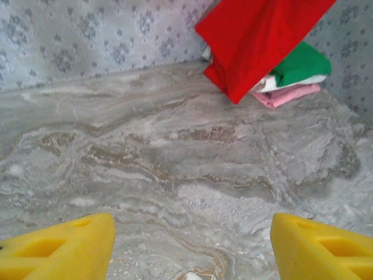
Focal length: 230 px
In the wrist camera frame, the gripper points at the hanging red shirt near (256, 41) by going up.
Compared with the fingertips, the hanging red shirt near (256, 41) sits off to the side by 11.9 cm right.
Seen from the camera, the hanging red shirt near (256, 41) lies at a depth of 42.0 cm.
